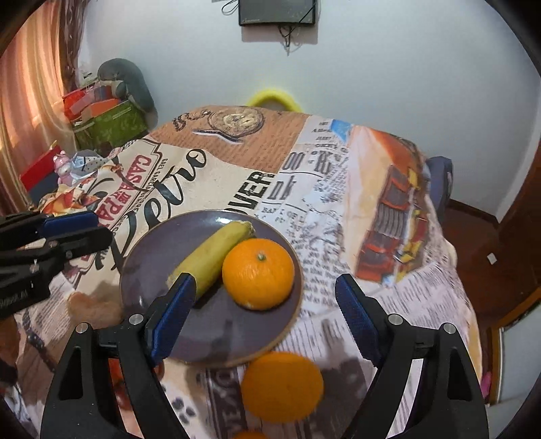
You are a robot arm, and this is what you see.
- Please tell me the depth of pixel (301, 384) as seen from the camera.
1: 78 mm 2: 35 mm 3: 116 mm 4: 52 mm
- 3
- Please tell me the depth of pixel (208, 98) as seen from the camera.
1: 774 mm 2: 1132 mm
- 2
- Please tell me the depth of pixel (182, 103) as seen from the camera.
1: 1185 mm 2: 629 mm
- 1
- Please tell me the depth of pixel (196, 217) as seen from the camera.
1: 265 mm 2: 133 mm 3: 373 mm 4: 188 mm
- 1
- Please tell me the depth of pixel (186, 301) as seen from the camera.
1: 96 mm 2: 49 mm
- 1
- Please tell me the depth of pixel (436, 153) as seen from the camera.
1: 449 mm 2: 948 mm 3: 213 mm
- 2
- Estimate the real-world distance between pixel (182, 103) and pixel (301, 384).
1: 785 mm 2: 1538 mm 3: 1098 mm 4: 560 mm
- 2
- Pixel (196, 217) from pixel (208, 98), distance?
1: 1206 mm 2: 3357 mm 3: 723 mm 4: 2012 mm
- 1
